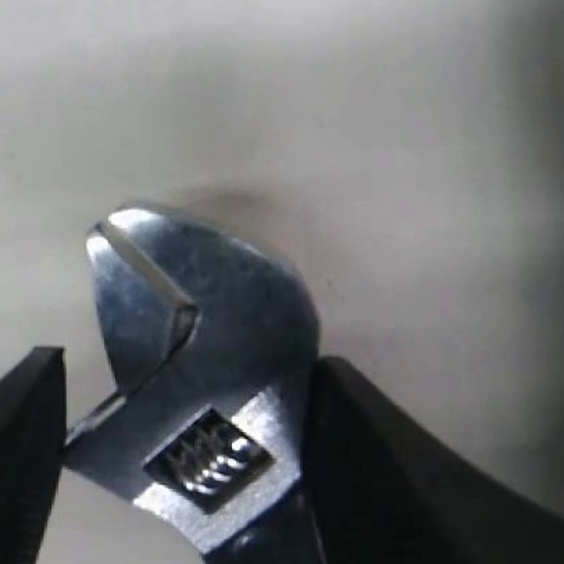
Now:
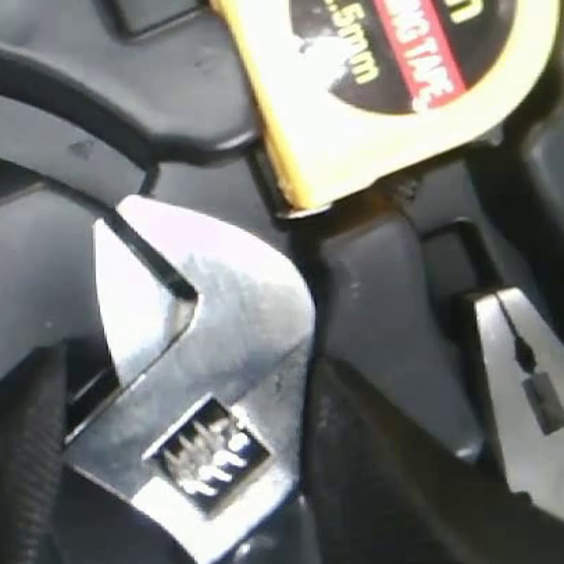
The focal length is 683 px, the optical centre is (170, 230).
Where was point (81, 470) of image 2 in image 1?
moved
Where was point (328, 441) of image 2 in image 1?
on the gripper
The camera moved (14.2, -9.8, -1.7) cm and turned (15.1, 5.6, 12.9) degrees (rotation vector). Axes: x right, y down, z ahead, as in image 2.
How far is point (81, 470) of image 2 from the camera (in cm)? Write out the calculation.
In image 1: it moved, so can't triangulate
Depth ≈ 12.2 cm
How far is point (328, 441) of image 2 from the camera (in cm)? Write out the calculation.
In image 1: it moves with the camera, so can't triangulate
Depth ≈ 10.6 cm
